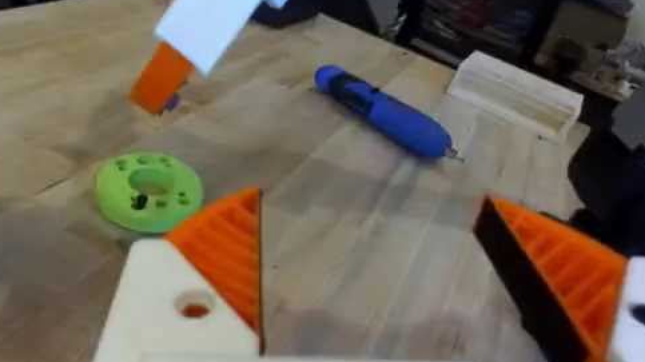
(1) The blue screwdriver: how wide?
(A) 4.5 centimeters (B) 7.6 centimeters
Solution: (A)
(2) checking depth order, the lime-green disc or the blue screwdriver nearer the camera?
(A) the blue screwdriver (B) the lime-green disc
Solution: (B)
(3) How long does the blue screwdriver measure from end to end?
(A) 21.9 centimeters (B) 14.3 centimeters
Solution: (A)
